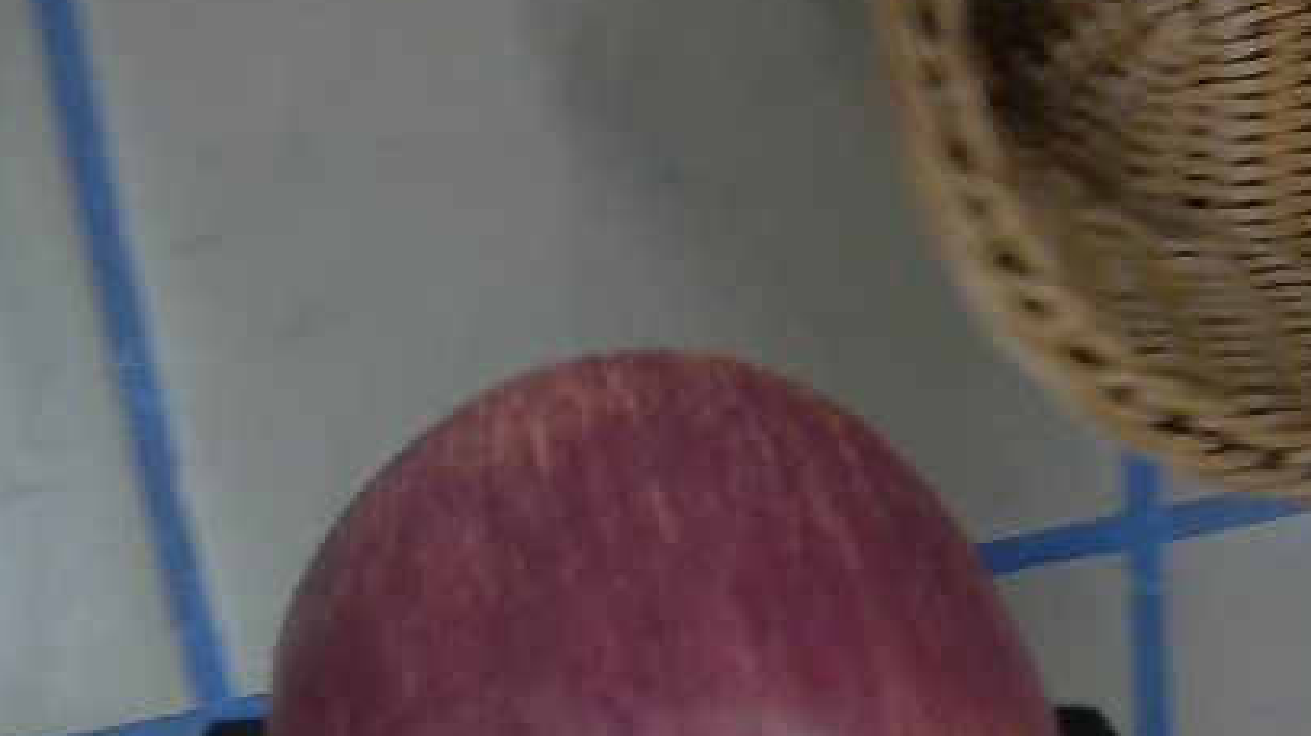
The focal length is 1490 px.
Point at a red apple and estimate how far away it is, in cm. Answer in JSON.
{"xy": [663, 715], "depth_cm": 12.0}
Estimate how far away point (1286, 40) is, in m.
0.34
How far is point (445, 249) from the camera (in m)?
0.35
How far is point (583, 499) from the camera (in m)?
0.14
